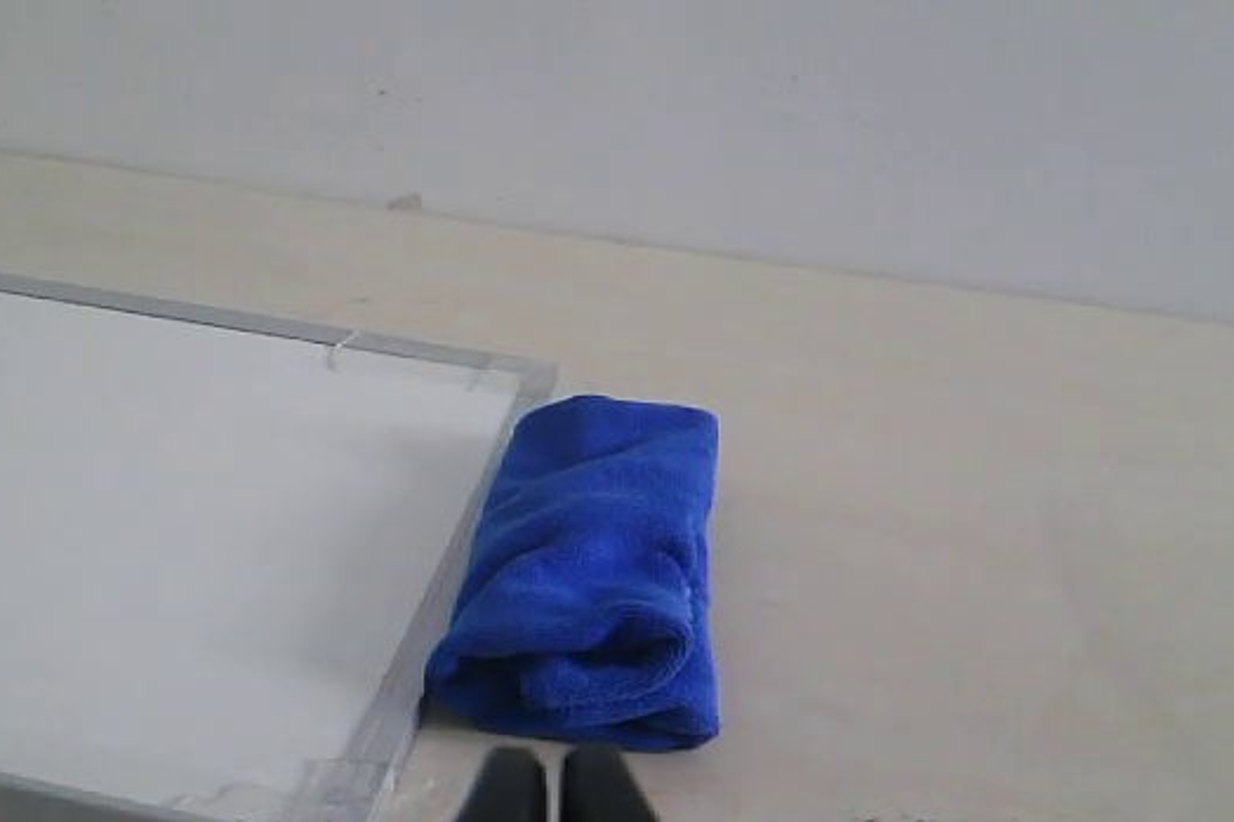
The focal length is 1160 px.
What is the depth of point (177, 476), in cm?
44.8
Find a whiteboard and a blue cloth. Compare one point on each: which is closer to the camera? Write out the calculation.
Whiteboard: pixel (78, 519), depth ≈ 42.3 cm
Blue cloth: pixel (596, 566), depth ≈ 37.2 cm
Depths: 37.2 < 42.3
Answer: blue cloth
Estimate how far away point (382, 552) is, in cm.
41.9
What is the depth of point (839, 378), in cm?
55.0
